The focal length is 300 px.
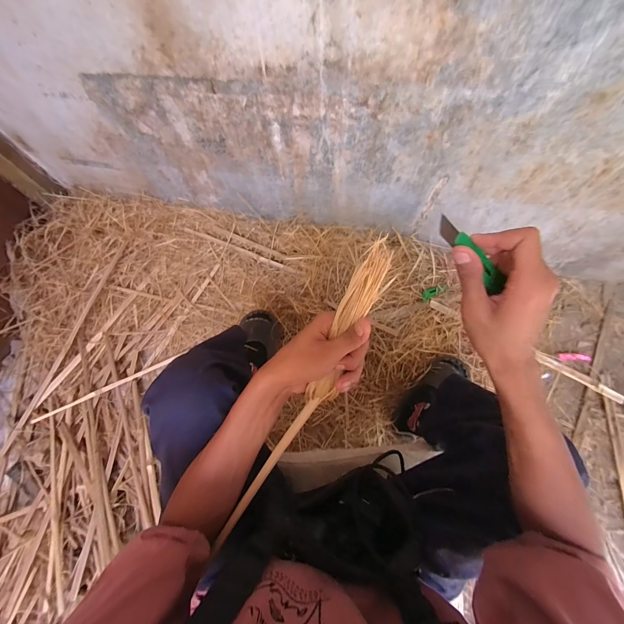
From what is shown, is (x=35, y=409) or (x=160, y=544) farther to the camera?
(x=35, y=409)

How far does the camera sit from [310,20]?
0.492 metres

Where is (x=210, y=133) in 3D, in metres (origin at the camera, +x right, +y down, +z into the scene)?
(-0.250, -0.438, 0.735)

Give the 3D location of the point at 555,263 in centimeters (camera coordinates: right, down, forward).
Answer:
(80.2, -15.9, 98.5)

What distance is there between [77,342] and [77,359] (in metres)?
0.056

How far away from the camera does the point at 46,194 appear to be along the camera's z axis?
3.159 ft

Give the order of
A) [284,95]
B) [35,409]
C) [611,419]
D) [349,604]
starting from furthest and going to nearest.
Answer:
[35,409] → [611,419] → [284,95] → [349,604]

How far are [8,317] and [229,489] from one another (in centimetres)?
112.8

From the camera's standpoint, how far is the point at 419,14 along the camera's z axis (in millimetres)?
461

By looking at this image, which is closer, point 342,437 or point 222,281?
point 342,437

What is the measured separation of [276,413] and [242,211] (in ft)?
2.661

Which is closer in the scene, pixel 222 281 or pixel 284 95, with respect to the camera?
pixel 284 95

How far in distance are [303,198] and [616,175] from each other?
0.737m

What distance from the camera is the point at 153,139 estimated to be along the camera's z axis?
0.776 metres

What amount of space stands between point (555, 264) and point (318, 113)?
91.3 cm

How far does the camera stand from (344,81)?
572 mm

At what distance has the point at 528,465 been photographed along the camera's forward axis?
0.331 m

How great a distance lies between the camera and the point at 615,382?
0.897 metres

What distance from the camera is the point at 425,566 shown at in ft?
1.511

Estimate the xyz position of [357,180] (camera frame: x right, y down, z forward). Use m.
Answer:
(0.120, -0.349, 0.794)

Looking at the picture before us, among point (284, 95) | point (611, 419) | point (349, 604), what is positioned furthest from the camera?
point (611, 419)

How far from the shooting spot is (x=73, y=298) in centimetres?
102.2

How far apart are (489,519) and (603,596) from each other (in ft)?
0.486
